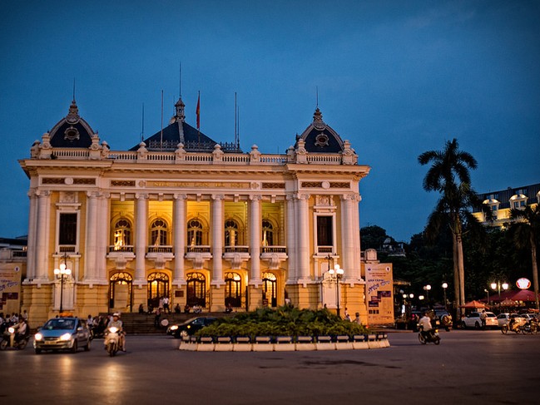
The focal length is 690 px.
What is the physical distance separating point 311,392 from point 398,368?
5.42 m

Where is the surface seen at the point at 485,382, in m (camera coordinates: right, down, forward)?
(4.74, 3.95, 15.33)

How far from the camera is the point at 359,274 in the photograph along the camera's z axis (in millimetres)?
56521

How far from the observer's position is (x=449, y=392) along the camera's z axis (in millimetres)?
13787

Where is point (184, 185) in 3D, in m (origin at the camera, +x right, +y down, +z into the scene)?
(-6.90, -1.41, 55.69)

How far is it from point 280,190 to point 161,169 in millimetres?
9756

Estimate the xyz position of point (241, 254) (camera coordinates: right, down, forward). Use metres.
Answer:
(-2.27, 4.21, 55.56)

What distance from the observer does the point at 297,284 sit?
5505 centimetres

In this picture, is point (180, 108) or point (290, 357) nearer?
point (290, 357)

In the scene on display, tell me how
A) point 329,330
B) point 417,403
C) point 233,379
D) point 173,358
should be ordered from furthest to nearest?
point 329,330, point 173,358, point 233,379, point 417,403

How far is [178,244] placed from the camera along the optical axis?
180 feet

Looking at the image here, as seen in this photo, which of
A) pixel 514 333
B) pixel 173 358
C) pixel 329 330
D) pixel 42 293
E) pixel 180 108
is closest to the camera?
pixel 173 358

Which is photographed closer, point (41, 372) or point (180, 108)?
point (41, 372)

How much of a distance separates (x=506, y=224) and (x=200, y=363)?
216 ft

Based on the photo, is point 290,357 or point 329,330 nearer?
point 290,357

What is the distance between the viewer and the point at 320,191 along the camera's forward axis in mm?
56337

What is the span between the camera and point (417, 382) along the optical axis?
15478 mm

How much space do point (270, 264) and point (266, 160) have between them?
857 centimetres

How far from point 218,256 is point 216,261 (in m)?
0.42

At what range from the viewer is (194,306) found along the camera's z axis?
55.6 m

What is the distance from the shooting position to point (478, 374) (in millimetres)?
16815

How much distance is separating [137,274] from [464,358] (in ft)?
119

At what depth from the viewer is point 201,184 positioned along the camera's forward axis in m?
56.0
